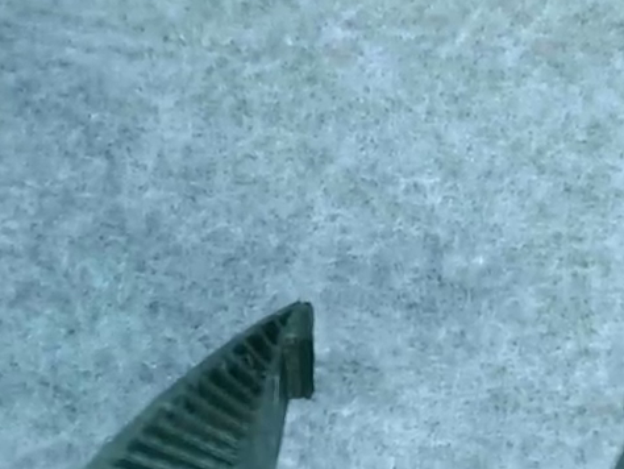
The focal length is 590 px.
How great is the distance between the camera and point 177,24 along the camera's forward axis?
6.54 inches

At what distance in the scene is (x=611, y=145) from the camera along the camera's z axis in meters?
0.150

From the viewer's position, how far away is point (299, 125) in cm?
15.8

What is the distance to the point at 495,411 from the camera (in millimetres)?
147

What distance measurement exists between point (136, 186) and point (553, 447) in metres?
0.126

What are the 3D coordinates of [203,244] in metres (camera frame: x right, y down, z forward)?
(-0.028, 0.003, 0.158)

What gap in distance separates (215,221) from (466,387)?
0.077 meters

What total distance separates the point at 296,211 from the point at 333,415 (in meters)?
0.052

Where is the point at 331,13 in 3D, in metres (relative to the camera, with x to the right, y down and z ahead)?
(0.005, -0.061, 0.161)

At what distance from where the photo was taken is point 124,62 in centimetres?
16.6

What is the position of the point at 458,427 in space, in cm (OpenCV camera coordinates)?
(3.7, 4.8, 14.8)

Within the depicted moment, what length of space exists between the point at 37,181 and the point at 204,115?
0.048 m

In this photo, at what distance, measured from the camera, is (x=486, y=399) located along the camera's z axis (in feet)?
0.484

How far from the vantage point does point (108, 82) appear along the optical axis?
0.545ft

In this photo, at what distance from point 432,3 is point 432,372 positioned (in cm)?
9.9

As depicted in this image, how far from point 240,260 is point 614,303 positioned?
0.315 ft

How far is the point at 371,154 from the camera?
15.5 cm

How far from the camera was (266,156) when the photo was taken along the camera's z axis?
15.8cm
